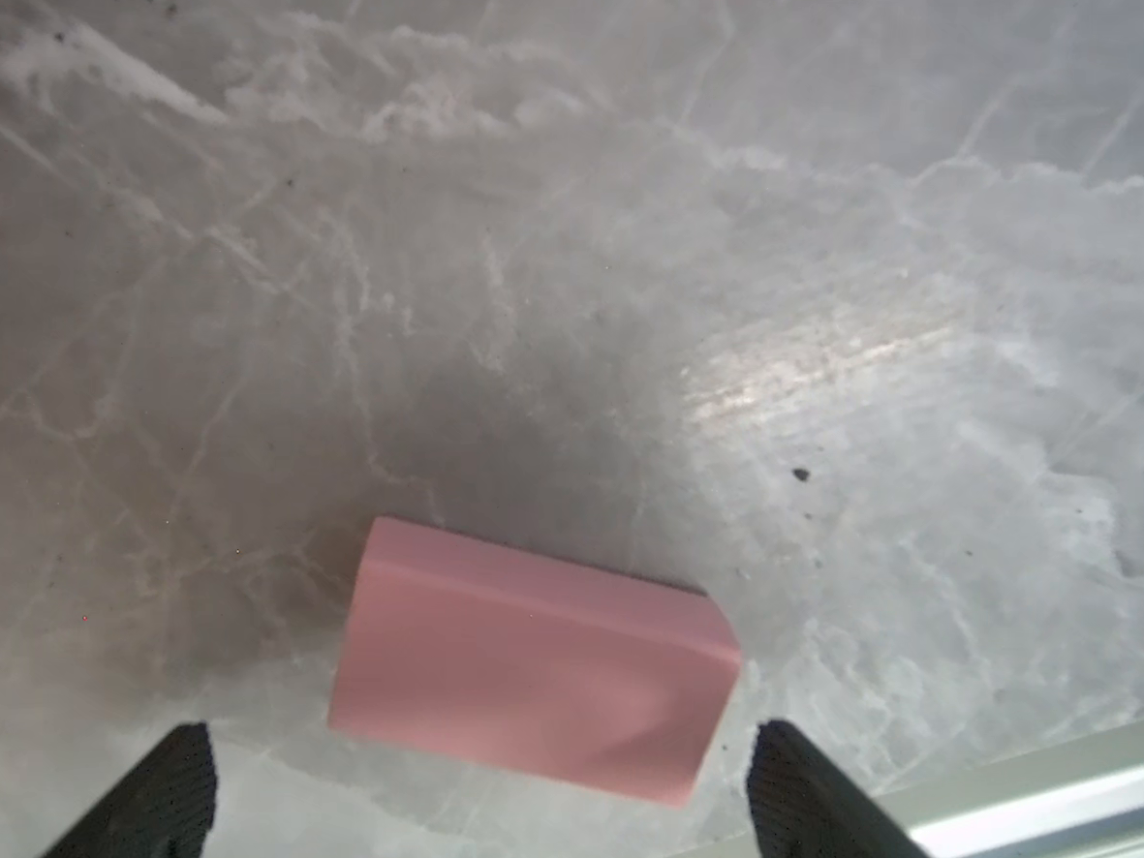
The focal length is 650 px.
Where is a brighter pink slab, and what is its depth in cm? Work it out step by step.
Pixel: (523, 661)
Edges: (349, 621), (720, 712)
Span in pixels = sqrt((720 - 349)^2 + (712 - 621)^2) = 382 px
True span: about 5.9 cm
Distance from the camera = focal length * true span / span in pixels = 650 * 5.9 / 382 = 10.0 cm
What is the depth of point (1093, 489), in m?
0.108
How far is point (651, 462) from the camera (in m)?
0.107
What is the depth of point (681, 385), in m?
0.104
